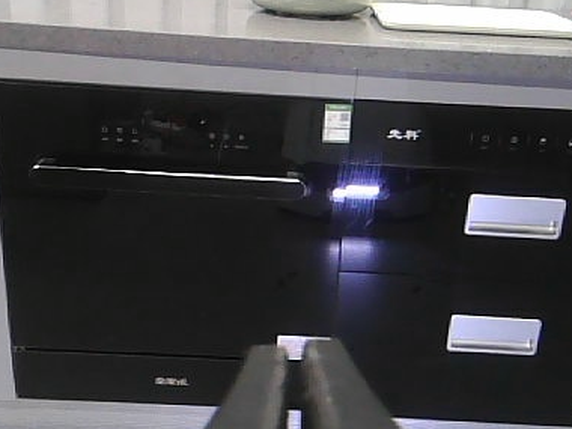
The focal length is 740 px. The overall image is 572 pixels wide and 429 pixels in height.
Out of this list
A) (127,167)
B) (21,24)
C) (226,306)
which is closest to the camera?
(21,24)

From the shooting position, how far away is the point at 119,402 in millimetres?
1439

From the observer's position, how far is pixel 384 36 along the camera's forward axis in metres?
1.24

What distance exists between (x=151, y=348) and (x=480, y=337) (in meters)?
0.61

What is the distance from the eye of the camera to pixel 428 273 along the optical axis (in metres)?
1.32

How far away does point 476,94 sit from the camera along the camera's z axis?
119.3 centimetres

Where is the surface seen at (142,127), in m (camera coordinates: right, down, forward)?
(-0.235, -0.143, 1.218)

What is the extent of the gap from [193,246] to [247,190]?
15.1 cm

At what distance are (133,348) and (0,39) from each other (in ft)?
1.94

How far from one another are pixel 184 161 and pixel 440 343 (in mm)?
579

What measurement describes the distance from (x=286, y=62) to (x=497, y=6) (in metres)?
0.81

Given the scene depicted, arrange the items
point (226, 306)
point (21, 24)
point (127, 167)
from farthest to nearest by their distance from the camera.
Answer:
1. point (226, 306)
2. point (127, 167)
3. point (21, 24)

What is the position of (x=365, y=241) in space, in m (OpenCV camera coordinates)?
(0.139, 0.047, 1.299)

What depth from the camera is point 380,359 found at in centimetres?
139.8

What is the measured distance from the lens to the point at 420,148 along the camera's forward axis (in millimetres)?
1231

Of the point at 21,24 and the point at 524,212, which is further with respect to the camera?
the point at 524,212

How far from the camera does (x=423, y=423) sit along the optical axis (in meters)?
1.46

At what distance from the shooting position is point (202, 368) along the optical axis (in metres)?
1.41

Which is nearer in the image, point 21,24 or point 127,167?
point 21,24

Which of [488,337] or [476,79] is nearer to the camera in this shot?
[476,79]

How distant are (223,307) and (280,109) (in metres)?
0.39

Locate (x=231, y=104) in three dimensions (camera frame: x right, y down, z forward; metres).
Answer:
(-0.089, -0.179, 1.203)

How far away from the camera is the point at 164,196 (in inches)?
49.73
